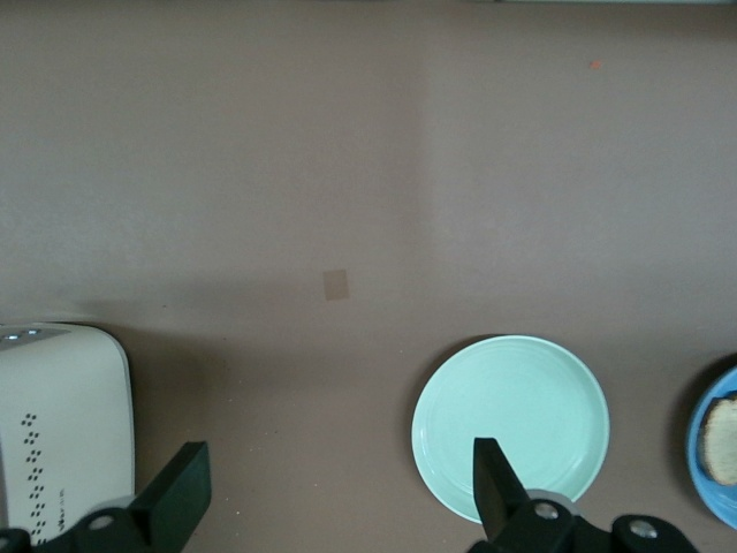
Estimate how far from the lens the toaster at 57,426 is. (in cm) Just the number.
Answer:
33.6
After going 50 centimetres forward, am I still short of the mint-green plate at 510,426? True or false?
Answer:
False
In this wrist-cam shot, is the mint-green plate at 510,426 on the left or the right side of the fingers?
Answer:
right
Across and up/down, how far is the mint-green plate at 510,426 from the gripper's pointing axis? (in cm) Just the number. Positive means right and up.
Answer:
(15.4, -11.5)
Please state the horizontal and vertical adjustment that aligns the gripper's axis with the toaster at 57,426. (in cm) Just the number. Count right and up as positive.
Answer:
(-22.9, -6.3)
